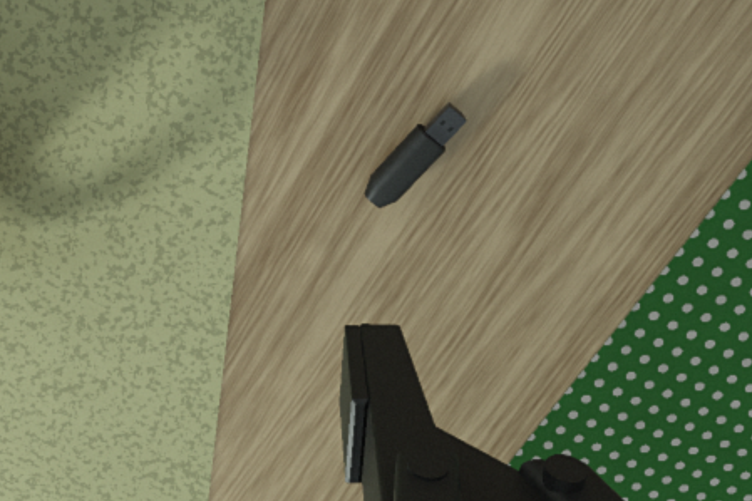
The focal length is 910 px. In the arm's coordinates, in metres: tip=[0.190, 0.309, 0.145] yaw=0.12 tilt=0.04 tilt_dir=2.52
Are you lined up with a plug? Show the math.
Plug: at (412, 156)
Going straight down, the gripper lands at: (248, 43)
Gap right in the image ≈ 0.057 m
Gap up in the image ≈ -0.034 m
Image right, in the arm's axes = (cos(yaw), sin(yaw)) = (cos(0.12), sin(0.12)) = (0.993, 0.120)
Image up, in the arm's axes = (-sin(yaw), cos(yaw)) = (-0.120, 0.993)
Move = gap right × image right + gap up × image up = 0.057 × (0.993, 0.120) + (-0.034) × (-0.120, 0.993) = (0.061, -0.027) m
Target = tip + move = (0.190, 0.309) + (0.061, -0.027) = (0.251, 0.282) m
Length of the move = √(0.061² + (-0.027)²) = 0.067 m
Lined up (within 0.02 m)? 0.067 ≥ 0.02, so no
